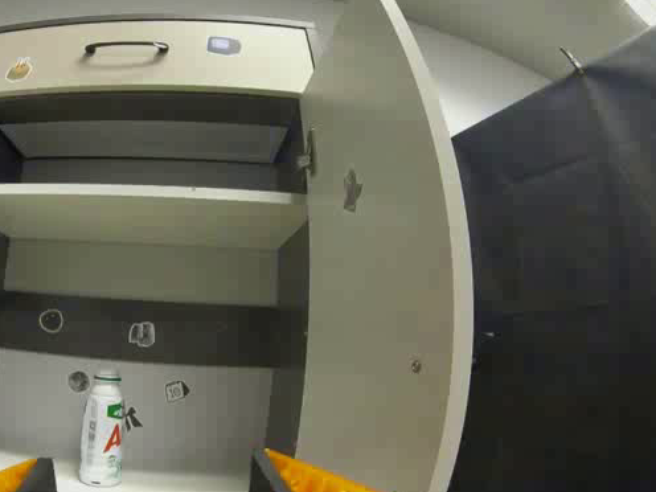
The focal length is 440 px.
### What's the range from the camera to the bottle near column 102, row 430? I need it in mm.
445 millimetres

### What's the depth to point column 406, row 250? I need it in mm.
285 millimetres

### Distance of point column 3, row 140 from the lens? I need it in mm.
522 millimetres

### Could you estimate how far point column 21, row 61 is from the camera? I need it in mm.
422 millimetres

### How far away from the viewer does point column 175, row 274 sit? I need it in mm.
663 millimetres

